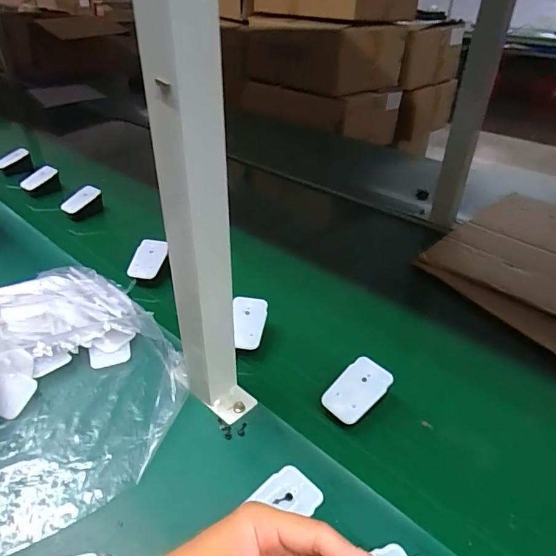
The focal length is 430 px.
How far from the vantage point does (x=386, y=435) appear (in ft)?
1.408

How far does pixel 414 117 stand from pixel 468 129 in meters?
1.154

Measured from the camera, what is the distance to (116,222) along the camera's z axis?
2.840 feet

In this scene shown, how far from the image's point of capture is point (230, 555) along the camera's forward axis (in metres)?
0.245

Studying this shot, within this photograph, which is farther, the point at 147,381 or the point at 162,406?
the point at 147,381

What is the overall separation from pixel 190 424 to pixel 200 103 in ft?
0.962

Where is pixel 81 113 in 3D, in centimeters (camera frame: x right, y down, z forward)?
(-72.3, -60.5, 159.6)

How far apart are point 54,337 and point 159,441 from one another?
17.2 cm

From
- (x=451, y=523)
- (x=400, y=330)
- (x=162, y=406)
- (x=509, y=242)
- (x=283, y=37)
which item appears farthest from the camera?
(x=283, y=37)

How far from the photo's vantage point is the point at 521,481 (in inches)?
15.03

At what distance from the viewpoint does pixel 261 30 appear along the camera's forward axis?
1587 mm

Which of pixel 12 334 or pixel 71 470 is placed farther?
pixel 12 334

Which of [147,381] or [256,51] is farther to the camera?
[256,51]

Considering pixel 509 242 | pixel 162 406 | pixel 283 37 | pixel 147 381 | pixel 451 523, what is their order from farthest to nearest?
pixel 283 37 → pixel 509 242 → pixel 147 381 → pixel 162 406 → pixel 451 523

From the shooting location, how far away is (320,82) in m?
1.445

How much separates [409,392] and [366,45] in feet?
3.953

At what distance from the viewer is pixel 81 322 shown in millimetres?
488

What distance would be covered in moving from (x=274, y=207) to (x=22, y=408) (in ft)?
2.051

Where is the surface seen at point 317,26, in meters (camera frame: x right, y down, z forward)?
(0.123, -0.780, 1.347)

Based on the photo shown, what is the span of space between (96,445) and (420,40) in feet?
5.582

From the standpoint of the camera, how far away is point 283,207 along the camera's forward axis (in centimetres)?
92.4

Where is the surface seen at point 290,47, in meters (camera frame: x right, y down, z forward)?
(0.041, -0.755, 1.421)

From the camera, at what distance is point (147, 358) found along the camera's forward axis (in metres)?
0.500
